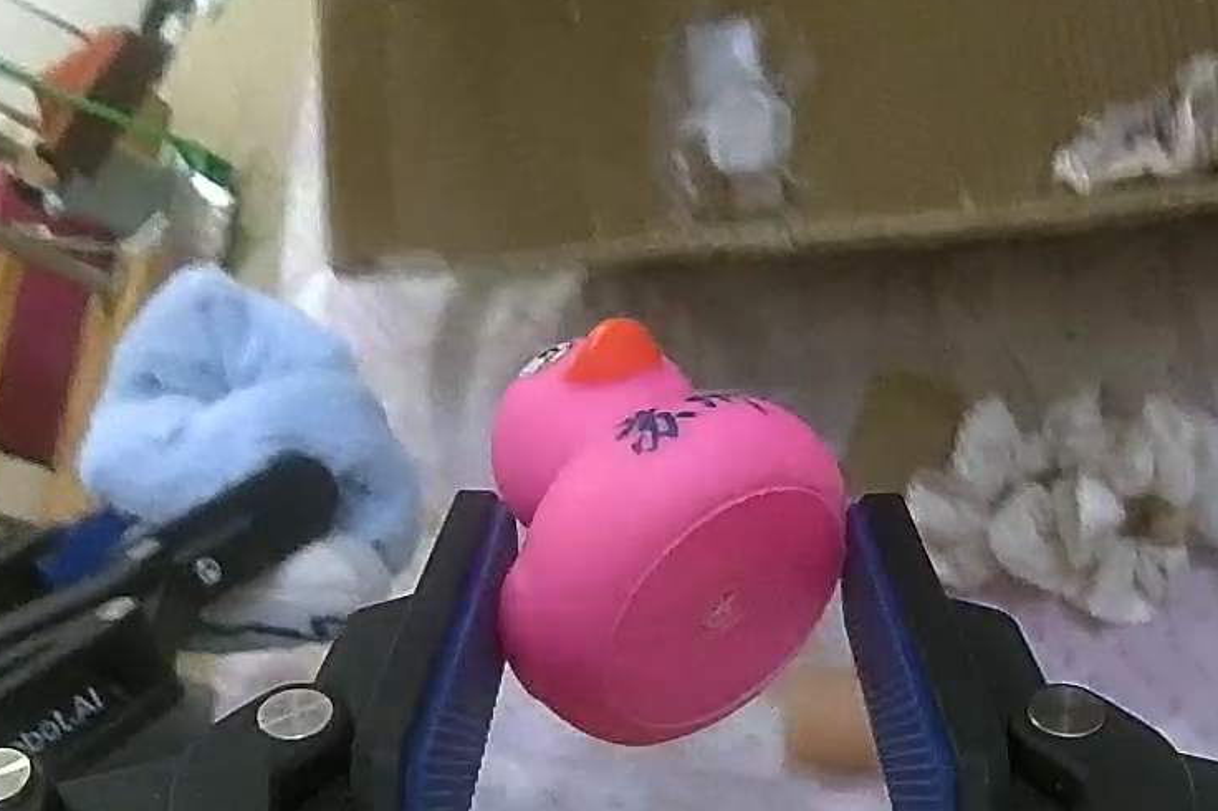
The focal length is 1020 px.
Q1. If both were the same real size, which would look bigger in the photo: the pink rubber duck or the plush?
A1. the pink rubber duck

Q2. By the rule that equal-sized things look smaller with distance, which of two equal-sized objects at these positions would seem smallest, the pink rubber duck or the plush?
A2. the plush

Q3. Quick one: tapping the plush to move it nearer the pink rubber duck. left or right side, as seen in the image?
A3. left

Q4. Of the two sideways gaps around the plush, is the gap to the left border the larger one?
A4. no

